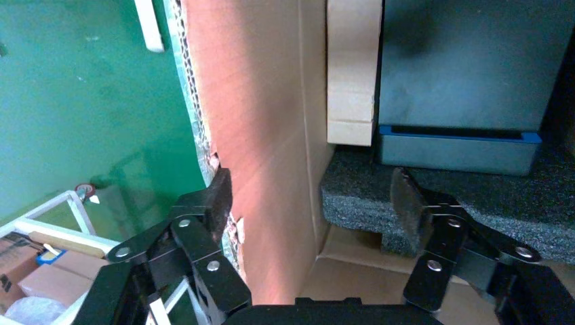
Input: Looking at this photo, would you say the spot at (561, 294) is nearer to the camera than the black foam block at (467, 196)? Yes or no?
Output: yes
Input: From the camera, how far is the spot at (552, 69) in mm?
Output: 274 millimeters
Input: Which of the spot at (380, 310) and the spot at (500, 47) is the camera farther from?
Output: the spot at (500, 47)
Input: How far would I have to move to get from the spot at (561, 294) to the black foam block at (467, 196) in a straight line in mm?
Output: 235 millimeters
